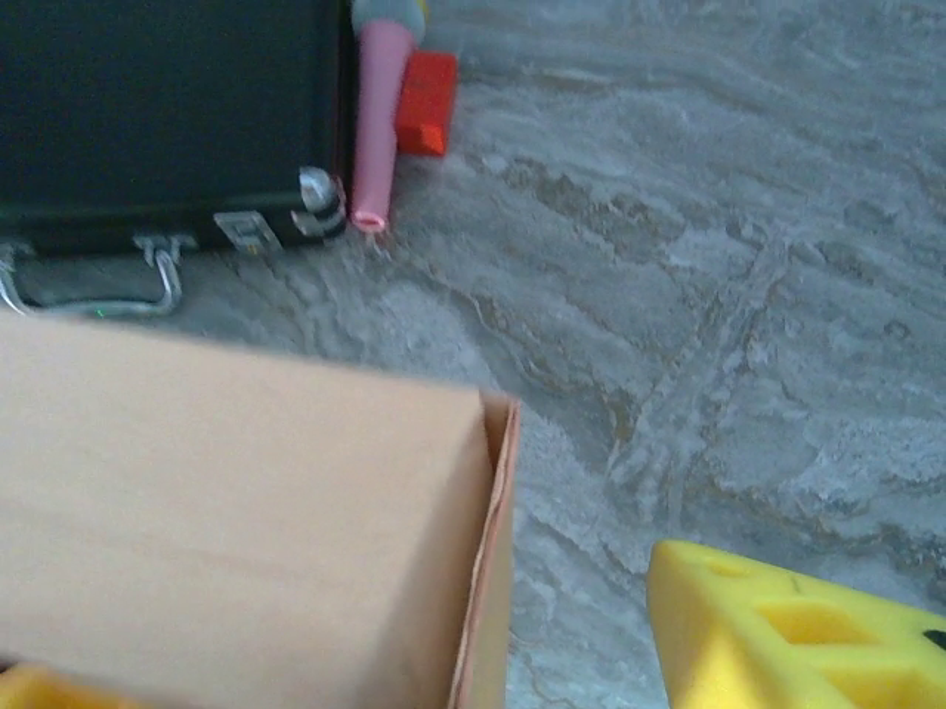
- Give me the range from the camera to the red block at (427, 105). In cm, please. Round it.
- 36 cm
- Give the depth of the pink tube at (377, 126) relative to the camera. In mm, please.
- 356 mm
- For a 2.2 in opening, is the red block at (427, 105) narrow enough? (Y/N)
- Y
